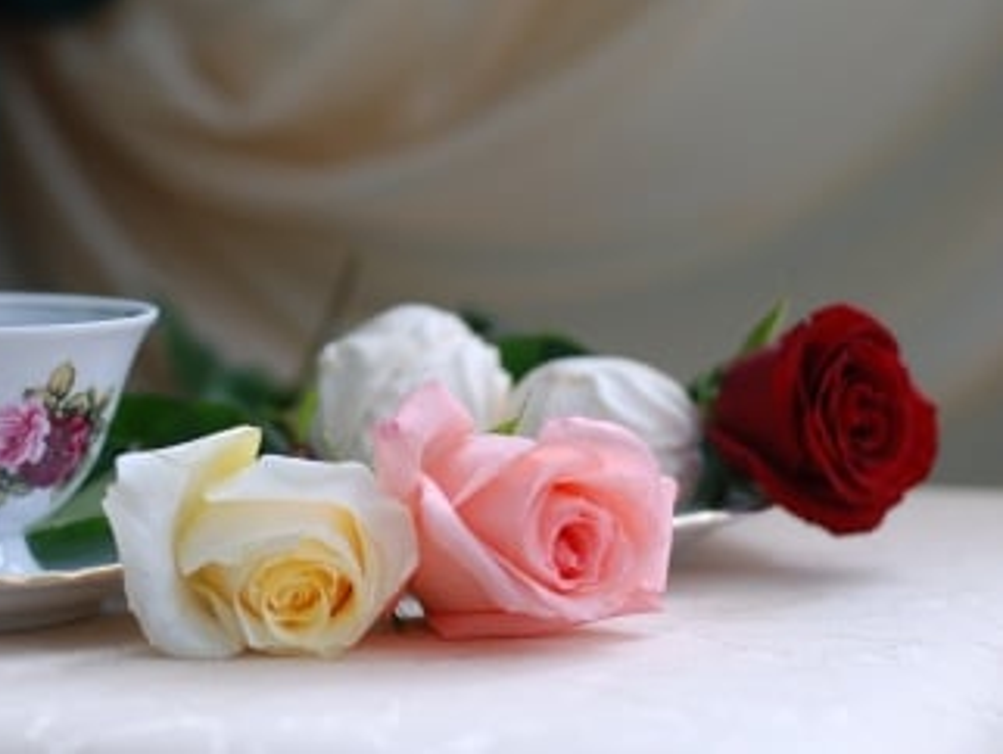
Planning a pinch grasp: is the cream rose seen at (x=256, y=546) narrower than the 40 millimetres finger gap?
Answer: nope
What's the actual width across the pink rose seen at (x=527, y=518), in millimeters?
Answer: 68 millimetres
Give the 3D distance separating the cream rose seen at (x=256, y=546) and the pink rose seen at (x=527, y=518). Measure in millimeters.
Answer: 59 millimetres
